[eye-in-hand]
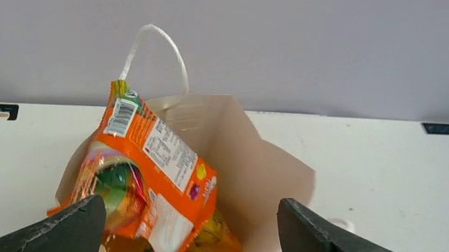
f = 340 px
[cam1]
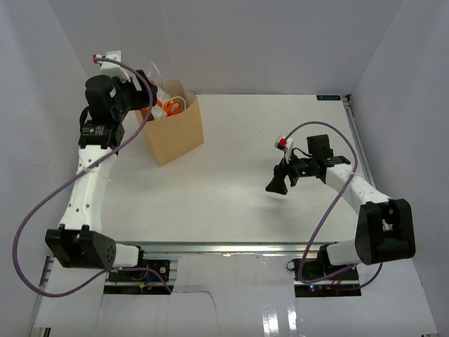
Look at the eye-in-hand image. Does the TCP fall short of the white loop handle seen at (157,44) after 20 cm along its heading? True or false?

true

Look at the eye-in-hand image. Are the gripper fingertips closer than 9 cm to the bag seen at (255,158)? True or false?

false

